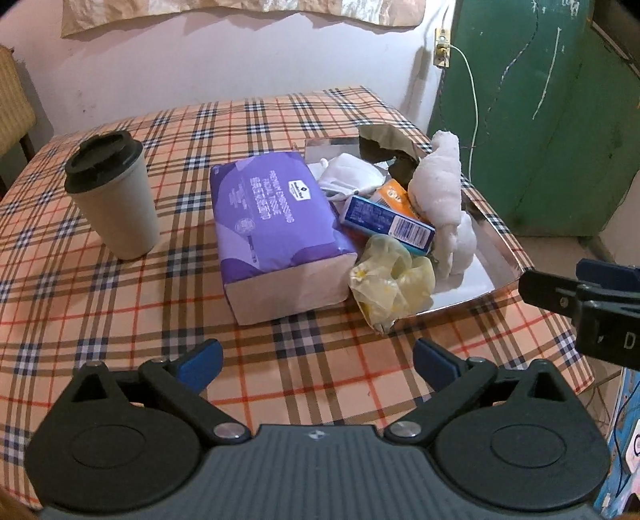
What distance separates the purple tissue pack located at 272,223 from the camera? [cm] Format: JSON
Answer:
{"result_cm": 21.0}
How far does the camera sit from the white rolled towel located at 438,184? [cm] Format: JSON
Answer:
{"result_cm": 25.9}
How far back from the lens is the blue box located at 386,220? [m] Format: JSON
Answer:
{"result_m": 0.222}
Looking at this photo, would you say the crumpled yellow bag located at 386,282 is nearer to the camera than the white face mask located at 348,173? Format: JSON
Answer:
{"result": true}
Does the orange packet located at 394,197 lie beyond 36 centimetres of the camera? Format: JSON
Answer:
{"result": false}
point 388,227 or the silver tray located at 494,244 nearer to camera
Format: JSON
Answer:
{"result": "point 388,227"}
